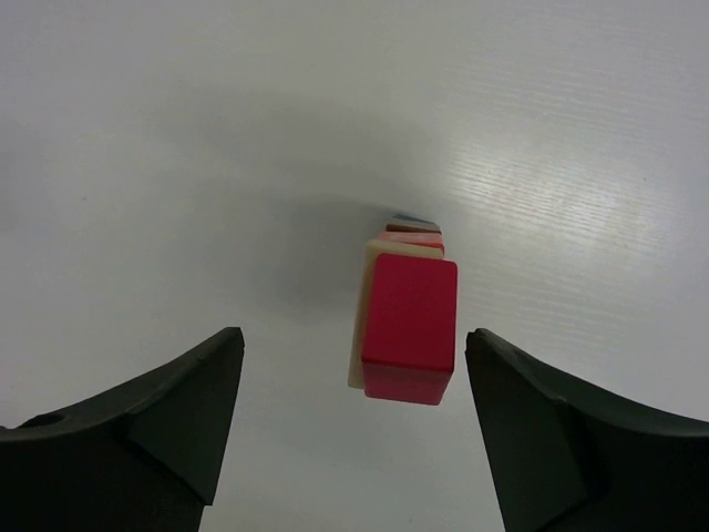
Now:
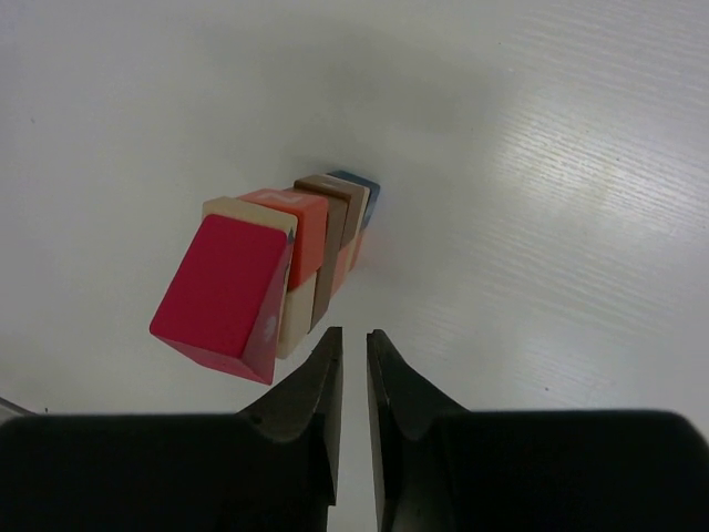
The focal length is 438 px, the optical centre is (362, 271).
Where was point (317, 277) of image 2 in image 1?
hidden
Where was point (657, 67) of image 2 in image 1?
[666, 101]
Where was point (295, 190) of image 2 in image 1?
[390, 232]
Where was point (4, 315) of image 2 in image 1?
[48, 399]
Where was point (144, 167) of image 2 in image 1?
[203, 232]
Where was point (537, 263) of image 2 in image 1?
[587, 276]
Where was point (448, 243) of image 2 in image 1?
[504, 269]
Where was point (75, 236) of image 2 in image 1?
[130, 307]
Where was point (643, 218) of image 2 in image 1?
[673, 226]
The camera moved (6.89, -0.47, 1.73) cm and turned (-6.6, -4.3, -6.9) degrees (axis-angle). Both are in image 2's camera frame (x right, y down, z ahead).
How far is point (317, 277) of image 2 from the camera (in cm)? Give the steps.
In image 1: hidden, so can't triangulate
Depth by eye ≈ 19.1 cm
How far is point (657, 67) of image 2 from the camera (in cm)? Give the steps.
In image 1: (666, 101)
Lens distortion: small
Without the rotation = (666, 101) rotated by (6.6, 4.3, 6.9) degrees = (759, 72)
Parallax in x = 759 - 657 = 102 px
Pixels from centre = 759 - 362 = 397 px
Depth = (focal length * move right - pixels from centre * move ahead) / parallax = (438 * 6.89 - 397 * 1.73) / 102 = (3017.82 - 686.81) / 102 = 2331.01 / 102 = 22.9 cm
